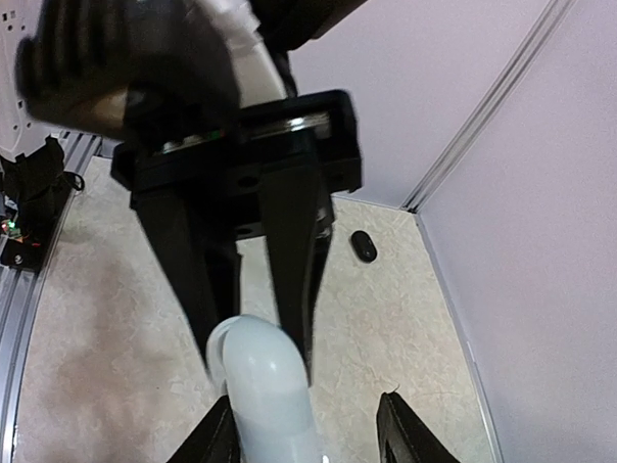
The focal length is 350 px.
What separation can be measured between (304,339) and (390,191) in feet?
2.45

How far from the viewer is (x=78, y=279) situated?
407 millimetres

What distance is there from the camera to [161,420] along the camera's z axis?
34.5cm

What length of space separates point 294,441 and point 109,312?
414mm

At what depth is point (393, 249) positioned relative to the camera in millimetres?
699

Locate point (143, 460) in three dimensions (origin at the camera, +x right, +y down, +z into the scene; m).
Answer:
(-0.186, 0.259, 0.304)

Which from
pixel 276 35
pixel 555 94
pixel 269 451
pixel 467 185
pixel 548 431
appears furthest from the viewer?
pixel 467 185

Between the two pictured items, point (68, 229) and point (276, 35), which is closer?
point (276, 35)

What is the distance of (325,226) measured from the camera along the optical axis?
120 mm

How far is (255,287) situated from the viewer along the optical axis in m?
0.52

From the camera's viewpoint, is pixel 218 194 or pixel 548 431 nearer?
pixel 218 194

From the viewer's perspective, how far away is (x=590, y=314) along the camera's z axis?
40.0cm

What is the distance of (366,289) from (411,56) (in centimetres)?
42.5

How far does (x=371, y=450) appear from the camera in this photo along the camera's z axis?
412mm

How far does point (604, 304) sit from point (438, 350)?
0.985ft

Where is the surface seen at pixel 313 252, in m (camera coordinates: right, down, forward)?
(0.001, 0.007, 0.113)

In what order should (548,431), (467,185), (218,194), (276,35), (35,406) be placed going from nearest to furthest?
1. (218,194)
2. (276,35)
3. (35,406)
4. (548,431)
5. (467,185)

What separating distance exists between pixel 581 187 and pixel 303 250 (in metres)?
0.56

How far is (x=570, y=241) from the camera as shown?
456 mm

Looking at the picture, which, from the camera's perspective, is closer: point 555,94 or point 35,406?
point 35,406

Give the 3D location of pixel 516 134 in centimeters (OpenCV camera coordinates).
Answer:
(40.6, -18.9, 58.0)

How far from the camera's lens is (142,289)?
441 millimetres

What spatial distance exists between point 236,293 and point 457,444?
0.52 meters
